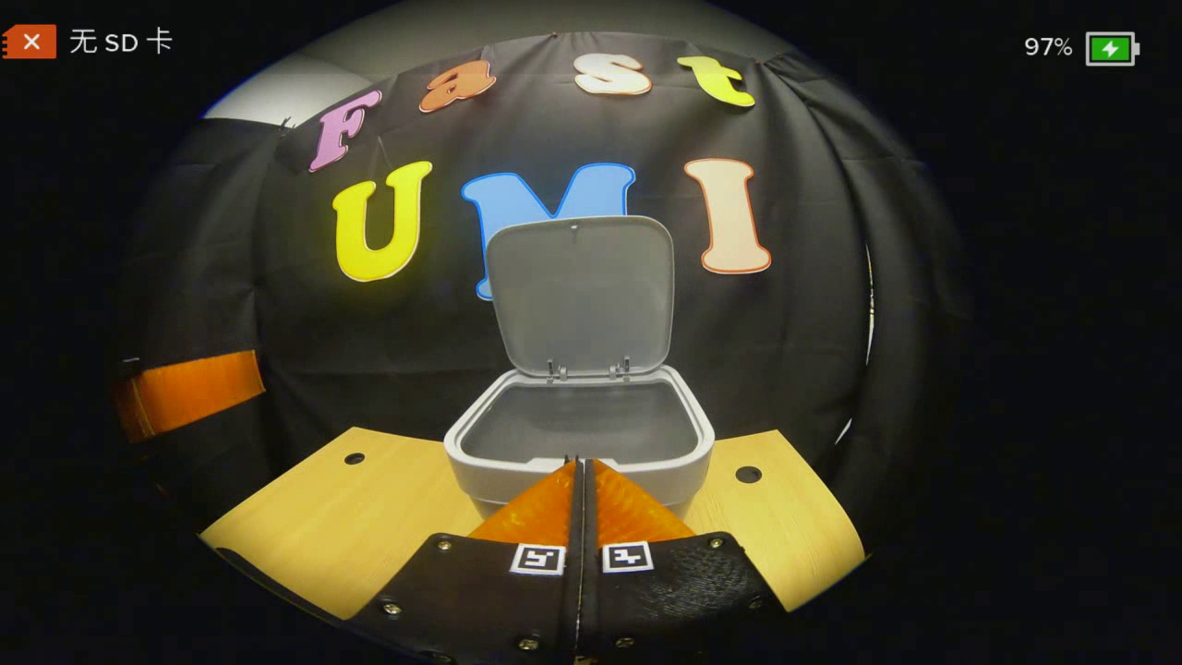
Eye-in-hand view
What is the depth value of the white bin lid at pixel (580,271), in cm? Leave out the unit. 29.5
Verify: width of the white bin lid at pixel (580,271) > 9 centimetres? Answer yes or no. yes
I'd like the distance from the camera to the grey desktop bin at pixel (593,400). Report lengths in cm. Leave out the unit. 35.0
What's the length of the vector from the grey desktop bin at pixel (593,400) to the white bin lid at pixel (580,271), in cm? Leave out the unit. 17.3
